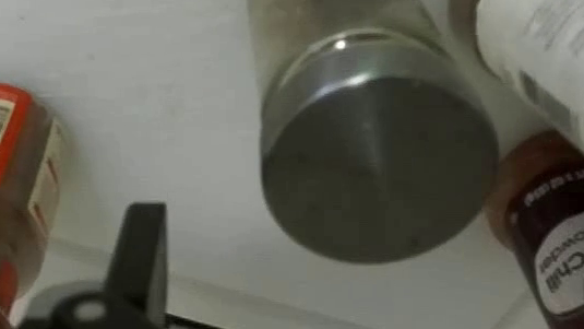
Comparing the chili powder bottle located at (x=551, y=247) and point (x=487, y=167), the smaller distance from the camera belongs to point (x=487, y=167).
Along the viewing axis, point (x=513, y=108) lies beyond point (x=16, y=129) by 43 mm.
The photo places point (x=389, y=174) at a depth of 152 mm.
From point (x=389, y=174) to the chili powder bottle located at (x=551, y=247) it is 106 mm.
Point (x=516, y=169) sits 264 mm from the camera.
